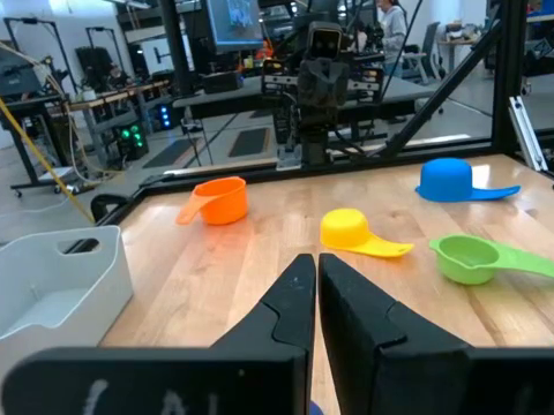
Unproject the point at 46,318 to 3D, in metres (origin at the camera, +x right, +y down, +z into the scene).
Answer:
(-0.264, 0.128, 0.429)

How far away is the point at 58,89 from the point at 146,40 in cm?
138.2

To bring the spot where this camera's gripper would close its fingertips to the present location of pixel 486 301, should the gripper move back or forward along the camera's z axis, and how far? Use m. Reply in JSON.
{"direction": "forward", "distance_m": 0.233}

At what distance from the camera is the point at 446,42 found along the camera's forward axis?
4559mm

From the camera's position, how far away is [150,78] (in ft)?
16.37

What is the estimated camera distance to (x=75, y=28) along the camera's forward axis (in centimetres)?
457.1

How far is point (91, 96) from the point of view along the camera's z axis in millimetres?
4436

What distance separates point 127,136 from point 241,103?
4.21 meters

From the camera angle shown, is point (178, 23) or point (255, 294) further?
point (178, 23)

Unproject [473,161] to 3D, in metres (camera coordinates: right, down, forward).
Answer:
(0.370, -0.085, 0.693)

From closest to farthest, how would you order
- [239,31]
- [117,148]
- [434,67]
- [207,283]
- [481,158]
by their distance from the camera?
[207,283] → [481,158] → [239,31] → [434,67] → [117,148]

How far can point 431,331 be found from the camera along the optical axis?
0.06m

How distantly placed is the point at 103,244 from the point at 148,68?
504.8 centimetres

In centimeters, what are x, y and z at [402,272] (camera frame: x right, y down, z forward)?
(13.7, 7.2, 40.6)

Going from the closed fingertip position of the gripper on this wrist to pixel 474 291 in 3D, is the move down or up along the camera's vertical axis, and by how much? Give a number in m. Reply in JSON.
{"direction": "down", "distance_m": 0.061}

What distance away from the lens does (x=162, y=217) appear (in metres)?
0.67

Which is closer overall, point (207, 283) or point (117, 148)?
point (207, 283)

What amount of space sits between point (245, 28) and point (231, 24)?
83 mm

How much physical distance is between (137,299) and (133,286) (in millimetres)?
32

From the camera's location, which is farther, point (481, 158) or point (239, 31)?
point (239, 31)

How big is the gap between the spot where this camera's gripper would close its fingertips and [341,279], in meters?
0.02

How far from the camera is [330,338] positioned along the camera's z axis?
92 millimetres

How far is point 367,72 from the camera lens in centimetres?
56.6

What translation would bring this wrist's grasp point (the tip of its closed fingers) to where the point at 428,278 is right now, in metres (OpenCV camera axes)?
(0.147, 0.054, 0.278)

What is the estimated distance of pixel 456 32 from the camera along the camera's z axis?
4605mm

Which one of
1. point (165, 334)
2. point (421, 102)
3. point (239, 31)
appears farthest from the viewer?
point (239, 31)

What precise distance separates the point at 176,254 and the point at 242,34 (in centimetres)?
85.8
